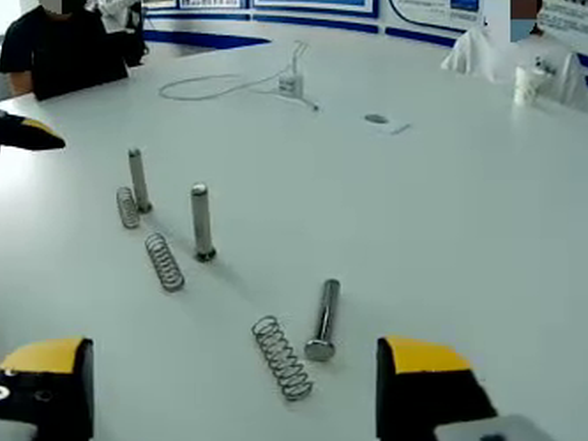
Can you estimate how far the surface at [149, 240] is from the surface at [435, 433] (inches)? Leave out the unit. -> 10.3
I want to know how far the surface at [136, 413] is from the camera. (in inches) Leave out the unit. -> 6.3
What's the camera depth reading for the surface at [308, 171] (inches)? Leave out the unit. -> 15.4
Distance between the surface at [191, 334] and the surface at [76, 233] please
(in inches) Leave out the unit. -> 5.9
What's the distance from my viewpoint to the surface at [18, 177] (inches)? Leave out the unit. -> 13.8
